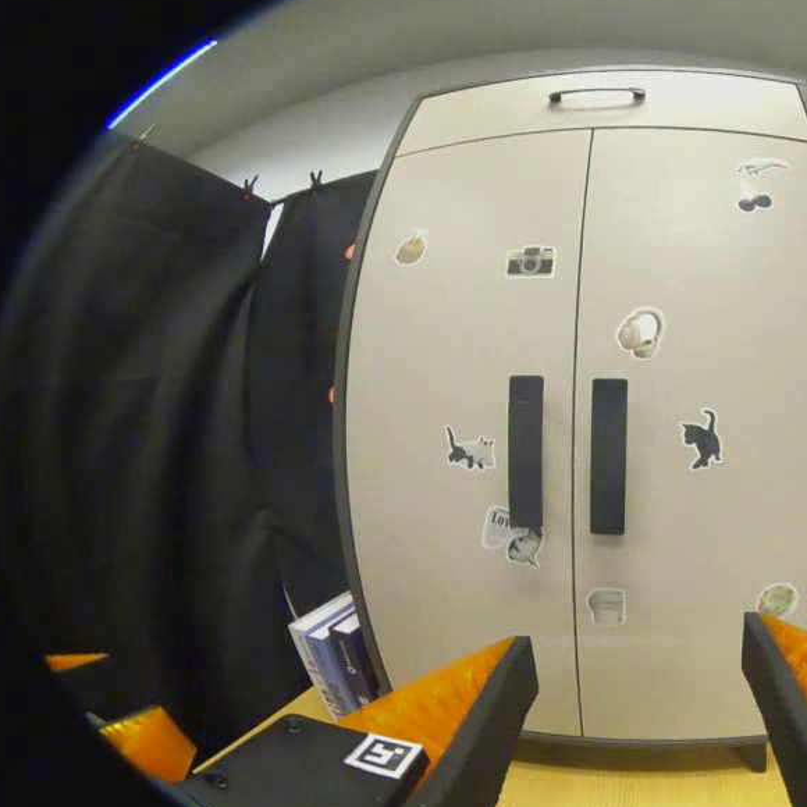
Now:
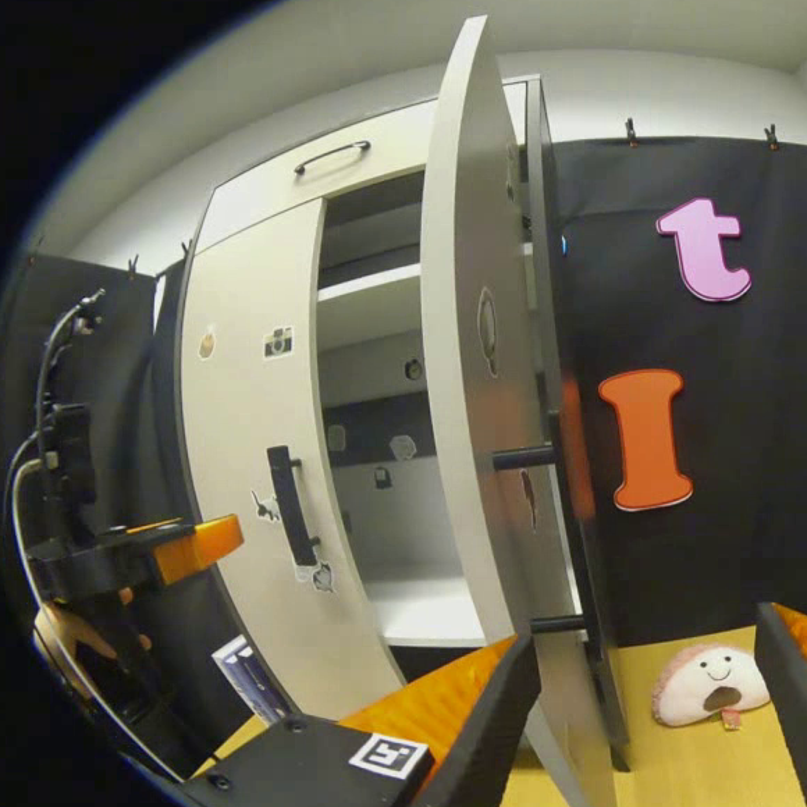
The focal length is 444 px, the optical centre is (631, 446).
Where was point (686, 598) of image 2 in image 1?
out of view
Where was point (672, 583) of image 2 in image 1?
hidden
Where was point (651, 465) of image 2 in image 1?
out of view
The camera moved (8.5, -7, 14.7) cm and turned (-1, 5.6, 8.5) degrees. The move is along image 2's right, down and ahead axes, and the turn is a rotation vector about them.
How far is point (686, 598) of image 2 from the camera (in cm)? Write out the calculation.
In image 1: out of view, so can't triangulate
Depth: about 37.6 cm
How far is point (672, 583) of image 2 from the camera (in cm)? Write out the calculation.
In image 1: hidden, so can't triangulate
Depth: about 37.4 cm
